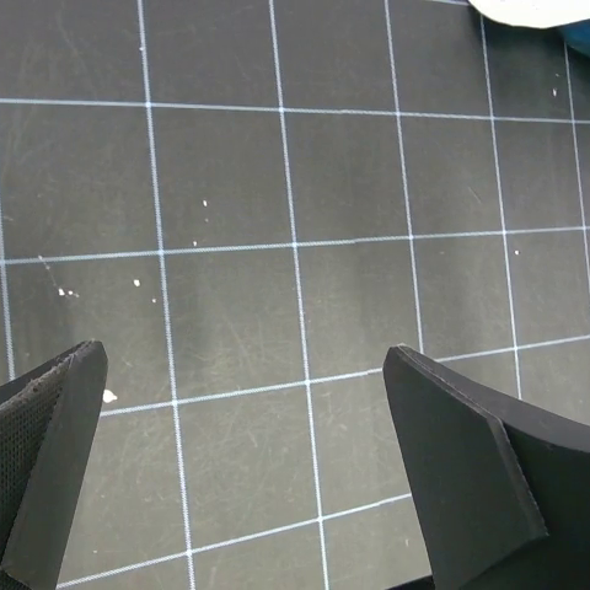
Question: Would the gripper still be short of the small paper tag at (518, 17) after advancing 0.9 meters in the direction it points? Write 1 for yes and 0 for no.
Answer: 0

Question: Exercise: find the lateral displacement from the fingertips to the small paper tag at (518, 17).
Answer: Right by 23.1 centimeters

